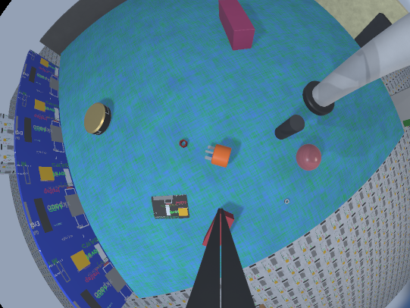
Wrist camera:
Looking at the block @ 235,24 and the can @ 97,118, the camera sits closer to the block.
Depth comparison of the cylinder @ 289,127 and the nut @ 180,143: the farther is the nut.
Out of the card @ 170,206 and the ball @ 308,157, closest to the camera is the ball.
